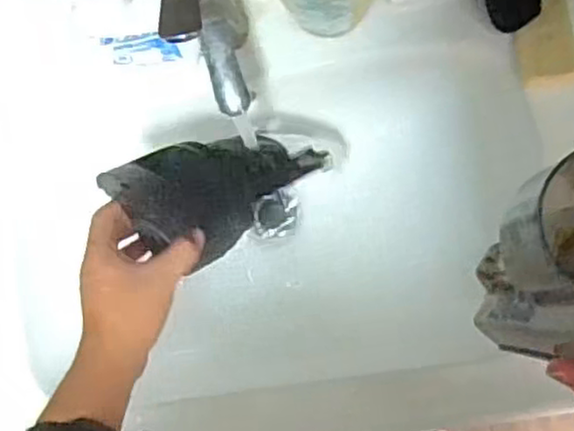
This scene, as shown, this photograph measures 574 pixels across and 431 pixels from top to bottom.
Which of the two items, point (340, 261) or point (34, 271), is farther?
point (340, 261)

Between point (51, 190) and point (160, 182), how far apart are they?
0.227 m

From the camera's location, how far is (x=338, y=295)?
0.838m

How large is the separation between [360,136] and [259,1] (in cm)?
17.9

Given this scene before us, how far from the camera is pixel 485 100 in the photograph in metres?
0.705

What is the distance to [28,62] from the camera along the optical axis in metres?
0.748

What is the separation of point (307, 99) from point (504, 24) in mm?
207

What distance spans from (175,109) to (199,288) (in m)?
0.211

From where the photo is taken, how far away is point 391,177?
30.66 inches

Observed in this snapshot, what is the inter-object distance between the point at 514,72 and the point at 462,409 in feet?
1.392

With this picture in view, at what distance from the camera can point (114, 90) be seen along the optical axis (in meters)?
0.781

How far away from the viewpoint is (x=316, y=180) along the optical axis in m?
0.798

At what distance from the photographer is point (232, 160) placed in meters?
0.619

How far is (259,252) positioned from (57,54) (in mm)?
314

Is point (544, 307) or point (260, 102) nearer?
point (544, 307)

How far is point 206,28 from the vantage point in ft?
1.888

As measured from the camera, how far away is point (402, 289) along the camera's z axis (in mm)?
817

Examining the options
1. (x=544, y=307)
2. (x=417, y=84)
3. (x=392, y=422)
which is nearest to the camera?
(x=544, y=307)

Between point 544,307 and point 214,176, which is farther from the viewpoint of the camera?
point 214,176

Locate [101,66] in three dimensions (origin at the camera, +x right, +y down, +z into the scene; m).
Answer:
(-0.206, -0.165, 0.776)

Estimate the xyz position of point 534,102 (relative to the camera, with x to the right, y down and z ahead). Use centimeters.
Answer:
(23.5, -10.7, 68.4)

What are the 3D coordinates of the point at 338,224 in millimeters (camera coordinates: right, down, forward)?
(58, 11, 809)

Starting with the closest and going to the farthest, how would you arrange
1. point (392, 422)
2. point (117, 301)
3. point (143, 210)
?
point (117, 301) → point (143, 210) → point (392, 422)
